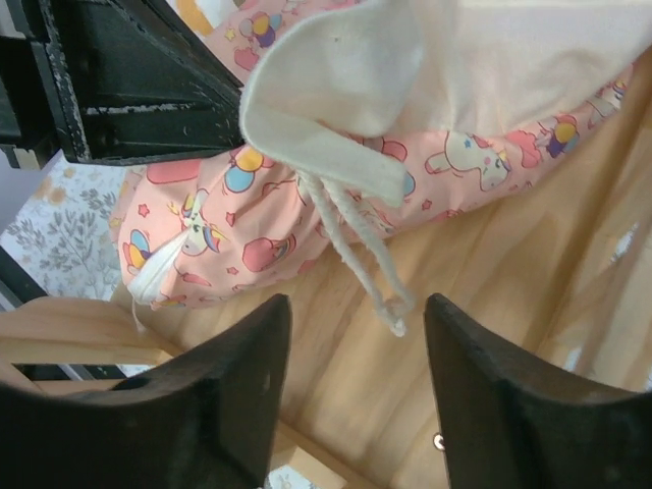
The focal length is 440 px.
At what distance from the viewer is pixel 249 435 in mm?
94

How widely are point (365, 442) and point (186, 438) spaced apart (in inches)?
11.98

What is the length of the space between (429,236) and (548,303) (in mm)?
106

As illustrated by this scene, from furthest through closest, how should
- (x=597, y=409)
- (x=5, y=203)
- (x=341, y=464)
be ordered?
(x=5, y=203), (x=341, y=464), (x=597, y=409)

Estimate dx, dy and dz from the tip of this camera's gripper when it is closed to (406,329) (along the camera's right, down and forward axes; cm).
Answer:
(5.4, 4.8, 19.8)

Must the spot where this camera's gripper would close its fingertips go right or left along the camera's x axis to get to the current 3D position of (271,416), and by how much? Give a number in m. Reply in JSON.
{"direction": "left", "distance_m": 0.025}

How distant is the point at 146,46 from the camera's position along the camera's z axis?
176 millimetres

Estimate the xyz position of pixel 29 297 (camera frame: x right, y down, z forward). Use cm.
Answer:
(-41.2, 7.5, 64.1)

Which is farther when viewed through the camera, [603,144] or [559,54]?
[603,144]

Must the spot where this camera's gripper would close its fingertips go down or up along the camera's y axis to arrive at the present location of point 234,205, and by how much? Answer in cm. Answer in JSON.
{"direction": "up", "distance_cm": 3.7}

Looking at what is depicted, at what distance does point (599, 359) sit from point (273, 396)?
0.101m

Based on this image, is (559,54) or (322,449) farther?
(322,449)

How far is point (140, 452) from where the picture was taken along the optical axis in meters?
0.055

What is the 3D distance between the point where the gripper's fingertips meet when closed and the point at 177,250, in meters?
0.111

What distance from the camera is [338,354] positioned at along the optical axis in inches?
14.25

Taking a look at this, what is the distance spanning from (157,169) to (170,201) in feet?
0.055

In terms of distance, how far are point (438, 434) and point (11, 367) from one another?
0.270m

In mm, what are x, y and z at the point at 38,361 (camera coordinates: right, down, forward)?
(-180, 73, 288)

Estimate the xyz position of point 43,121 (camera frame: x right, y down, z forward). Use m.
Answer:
(-0.109, -0.048, 0.179)

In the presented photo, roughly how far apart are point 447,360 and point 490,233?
0.266 m

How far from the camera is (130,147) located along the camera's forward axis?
0.197m

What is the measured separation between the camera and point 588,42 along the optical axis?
20.6cm

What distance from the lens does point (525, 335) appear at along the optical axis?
0.320m

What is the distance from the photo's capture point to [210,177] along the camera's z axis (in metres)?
0.200

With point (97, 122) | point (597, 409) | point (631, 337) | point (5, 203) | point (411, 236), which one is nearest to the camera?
point (597, 409)

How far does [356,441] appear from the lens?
340 millimetres
